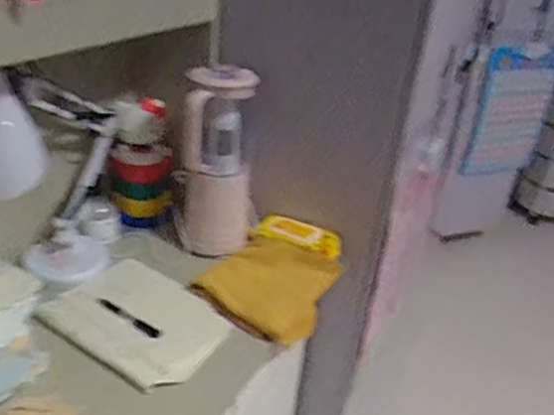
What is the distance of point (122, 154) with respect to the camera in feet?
3.658

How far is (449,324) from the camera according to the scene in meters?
1.694

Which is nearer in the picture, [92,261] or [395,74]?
[395,74]

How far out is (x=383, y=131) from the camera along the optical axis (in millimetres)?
1016

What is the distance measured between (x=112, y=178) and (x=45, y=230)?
0.634 feet

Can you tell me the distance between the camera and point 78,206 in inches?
40.97

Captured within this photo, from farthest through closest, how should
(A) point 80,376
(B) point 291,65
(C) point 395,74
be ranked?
(B) point 291,65 > (C) point 395,74 > (A) point 80,376

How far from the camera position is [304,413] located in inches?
57.03

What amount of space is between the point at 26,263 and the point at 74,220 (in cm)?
11.8

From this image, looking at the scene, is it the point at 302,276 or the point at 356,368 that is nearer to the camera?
the point at 302,276

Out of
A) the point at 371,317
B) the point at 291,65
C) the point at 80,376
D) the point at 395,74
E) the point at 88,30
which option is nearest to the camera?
the point at 80,376

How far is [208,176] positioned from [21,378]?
46.0 cm

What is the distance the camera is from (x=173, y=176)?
1.133m

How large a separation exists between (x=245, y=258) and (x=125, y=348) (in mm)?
306

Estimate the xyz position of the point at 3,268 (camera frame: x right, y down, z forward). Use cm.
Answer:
(-41.7, 9.3, 83.1)

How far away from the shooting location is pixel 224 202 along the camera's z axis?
104.7cm

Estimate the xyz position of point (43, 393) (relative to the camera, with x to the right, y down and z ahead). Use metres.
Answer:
(-0.312, 0.249, 0.730)

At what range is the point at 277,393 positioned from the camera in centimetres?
143.1

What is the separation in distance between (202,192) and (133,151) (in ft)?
0.608

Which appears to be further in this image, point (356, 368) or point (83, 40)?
point (356, 368)

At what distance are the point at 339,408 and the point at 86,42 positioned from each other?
41.99 inches

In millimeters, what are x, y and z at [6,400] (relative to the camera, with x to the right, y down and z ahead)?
(-353, 253, 712)

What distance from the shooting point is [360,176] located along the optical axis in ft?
3.801
